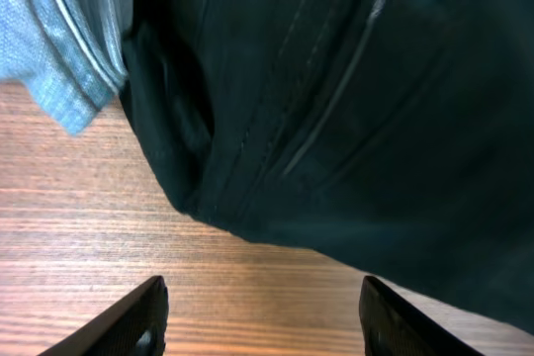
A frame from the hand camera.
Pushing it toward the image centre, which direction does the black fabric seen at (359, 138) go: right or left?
left
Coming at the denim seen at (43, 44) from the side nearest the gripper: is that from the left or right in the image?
right
